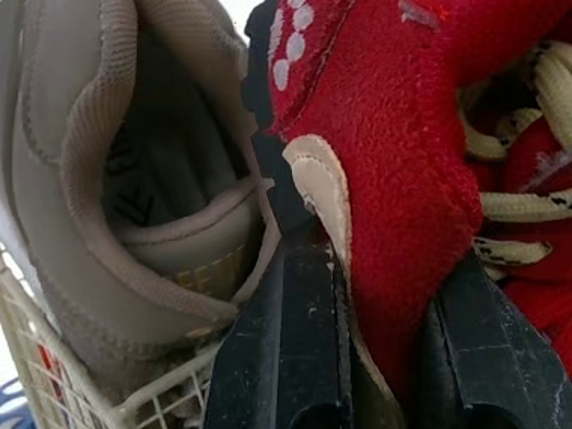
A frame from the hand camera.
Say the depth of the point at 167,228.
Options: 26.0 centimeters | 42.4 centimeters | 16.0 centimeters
16.0 centimeters

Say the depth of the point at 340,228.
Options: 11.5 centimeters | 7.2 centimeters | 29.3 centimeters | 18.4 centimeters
7.2 centimeters

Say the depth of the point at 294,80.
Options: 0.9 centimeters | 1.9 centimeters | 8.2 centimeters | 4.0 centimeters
8.2 centimeters

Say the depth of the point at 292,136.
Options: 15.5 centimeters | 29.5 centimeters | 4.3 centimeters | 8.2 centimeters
8.2 centimeters

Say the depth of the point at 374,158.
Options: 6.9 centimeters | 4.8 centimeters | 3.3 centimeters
6.9 centimeters

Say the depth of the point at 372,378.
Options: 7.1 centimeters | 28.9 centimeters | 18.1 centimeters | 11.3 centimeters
7.1 centimeters

